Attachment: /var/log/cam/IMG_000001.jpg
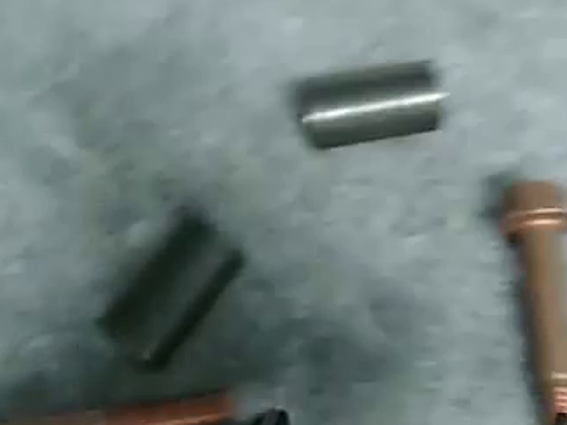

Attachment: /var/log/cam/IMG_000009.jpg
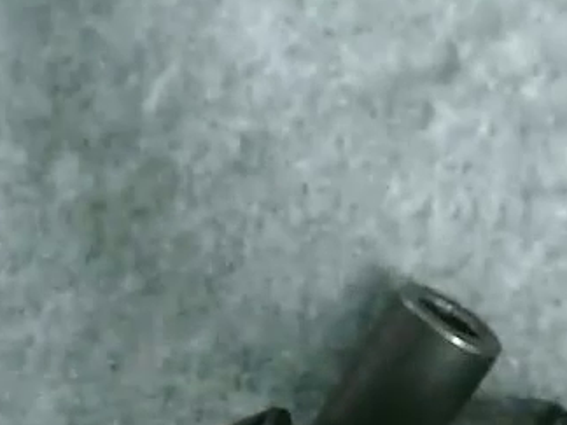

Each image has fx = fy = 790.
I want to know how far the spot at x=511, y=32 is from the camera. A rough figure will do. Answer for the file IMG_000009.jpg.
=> 11 centimeters.
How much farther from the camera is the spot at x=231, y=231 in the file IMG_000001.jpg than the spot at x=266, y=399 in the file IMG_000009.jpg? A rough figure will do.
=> 6 centimeters.
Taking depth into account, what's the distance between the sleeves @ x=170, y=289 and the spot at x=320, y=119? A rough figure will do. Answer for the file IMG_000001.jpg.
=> 5 centimeters.
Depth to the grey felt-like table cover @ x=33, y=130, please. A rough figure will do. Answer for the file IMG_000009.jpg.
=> 15 centimeters.
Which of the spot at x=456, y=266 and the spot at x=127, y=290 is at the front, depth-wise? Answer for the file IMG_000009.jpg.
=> The spot at x=456, y=266.
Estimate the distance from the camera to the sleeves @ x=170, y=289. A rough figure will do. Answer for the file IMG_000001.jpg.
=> 18 centimeters.
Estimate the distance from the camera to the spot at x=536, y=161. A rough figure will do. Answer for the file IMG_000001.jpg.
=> 20 centimeters.
